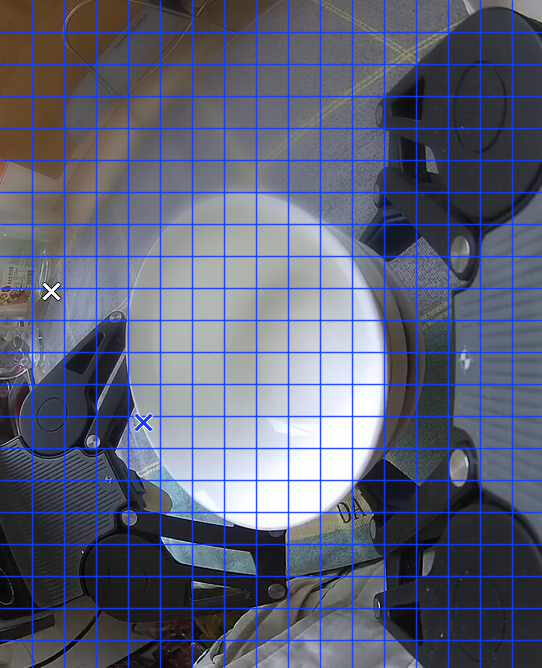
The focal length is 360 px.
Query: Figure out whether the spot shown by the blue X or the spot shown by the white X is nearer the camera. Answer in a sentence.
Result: The spot shown by the blue X is nearer the lens.
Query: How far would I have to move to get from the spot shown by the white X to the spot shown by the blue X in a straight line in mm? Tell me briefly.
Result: Approximately 424 mm.
